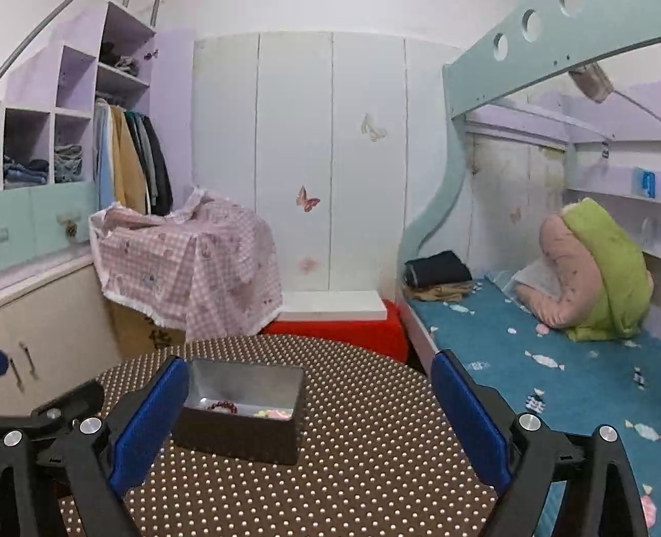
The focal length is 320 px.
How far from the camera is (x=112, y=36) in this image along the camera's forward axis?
3.564 ft

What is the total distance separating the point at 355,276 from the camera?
70.56 inches

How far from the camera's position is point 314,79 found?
59.18 inches

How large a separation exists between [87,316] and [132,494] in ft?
3.135

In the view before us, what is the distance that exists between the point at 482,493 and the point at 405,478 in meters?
0.084

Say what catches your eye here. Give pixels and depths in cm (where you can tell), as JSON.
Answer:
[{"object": "teal sheet", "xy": [569, 393]}, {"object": "bracelet", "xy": [223, 405]}, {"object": "tin", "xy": [240, 437], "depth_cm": 27.7}]

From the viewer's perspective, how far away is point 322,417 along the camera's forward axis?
36.5 centimetres

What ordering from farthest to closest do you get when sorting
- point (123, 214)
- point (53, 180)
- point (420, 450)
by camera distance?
point (123, 214)
point (53, 180)
point (420, 450)

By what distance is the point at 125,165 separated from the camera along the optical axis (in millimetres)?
1130

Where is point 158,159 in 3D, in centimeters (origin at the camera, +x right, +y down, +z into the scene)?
(-86.9, -56.3, 139.0)

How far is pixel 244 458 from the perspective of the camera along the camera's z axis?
0.940 ft

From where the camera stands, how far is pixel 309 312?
4.925 ft

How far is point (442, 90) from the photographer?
1521 mm

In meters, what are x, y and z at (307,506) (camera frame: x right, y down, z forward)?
(-0.017, 0.222, 0.237)

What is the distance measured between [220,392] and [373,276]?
147.3 centimetres

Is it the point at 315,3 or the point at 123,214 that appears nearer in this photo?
the point at 123,214

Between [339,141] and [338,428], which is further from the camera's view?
[339,141]

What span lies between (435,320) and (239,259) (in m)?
0.862
